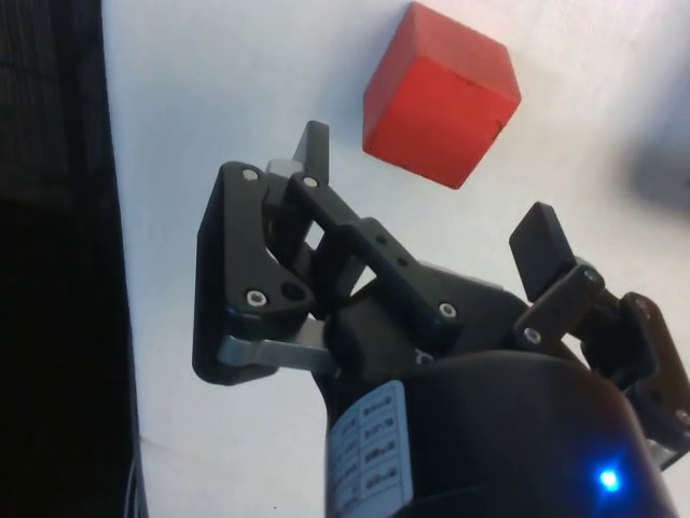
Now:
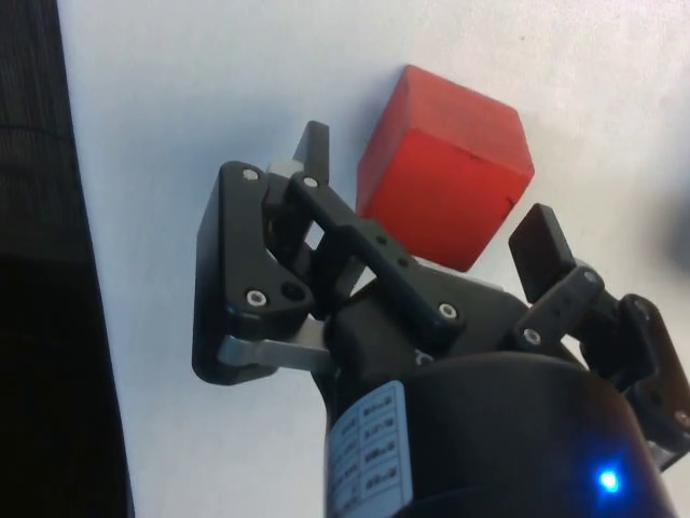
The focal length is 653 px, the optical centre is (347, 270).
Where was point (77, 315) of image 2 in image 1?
[58, 256]
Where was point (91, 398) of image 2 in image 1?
[74, 336]
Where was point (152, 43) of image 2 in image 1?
out of view
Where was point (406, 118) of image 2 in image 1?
[413, 46]
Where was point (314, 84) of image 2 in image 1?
[327, 16]
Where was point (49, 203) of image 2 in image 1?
[29, 143]
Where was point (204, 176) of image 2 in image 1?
[222, 100]
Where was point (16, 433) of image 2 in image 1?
[1, 367]
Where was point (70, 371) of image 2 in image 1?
[53, 310]
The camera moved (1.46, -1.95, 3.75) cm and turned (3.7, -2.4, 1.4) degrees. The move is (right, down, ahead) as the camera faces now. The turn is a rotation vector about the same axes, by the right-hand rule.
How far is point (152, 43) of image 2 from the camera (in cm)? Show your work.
Same point in image 1: out of view, so can't triangulate
Depth ≈ 25.4 cm
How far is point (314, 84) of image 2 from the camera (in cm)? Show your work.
Same point in image 1: (327, 16)
Lens distortion: small
With the camera's turn undone = (327, 16) rotated by (-3.7, 2.4, -1.4) degrees = (349, 64)
Disparity in x = 349 − 314 = 35 px
Pixels from centre = 349 − 347 = 2 px
Depth = (focal length × move right − pixels from centre × move ahead) / disparity = (653 × 1.46 − 2 × 3.75) / 35 = (953.38 − 7.5) / 35 = 945.88 / 35 = 27.0 cm
